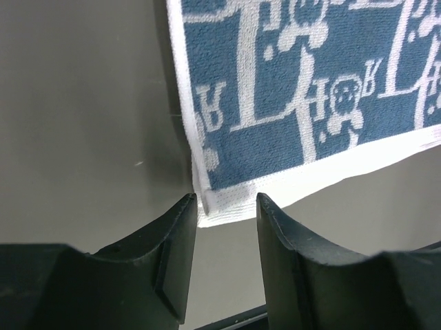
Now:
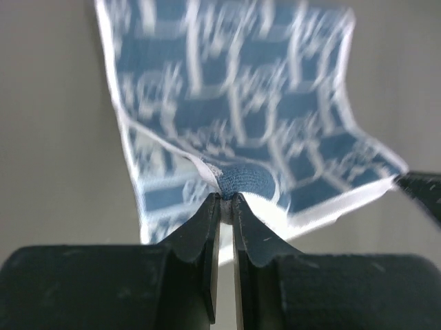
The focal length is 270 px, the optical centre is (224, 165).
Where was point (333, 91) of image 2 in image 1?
out of view
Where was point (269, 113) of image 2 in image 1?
out of view
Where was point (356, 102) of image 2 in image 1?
out of view
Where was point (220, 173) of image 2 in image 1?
moved
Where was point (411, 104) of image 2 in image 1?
out of view
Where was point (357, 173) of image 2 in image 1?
out of view
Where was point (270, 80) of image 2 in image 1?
out of view
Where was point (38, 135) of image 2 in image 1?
out of view
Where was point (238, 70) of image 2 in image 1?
out of view
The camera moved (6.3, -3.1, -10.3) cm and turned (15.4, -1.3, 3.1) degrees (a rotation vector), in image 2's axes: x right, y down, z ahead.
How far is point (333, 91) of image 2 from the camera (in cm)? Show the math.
Same point in image 1: out of view, so can't triangulate
Depth by eye ≈ 31.2 cm
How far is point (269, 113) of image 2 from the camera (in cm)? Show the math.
Same point in image 1: out of view, so can't triangulate
Depth by eye ≈ 28.2 cm
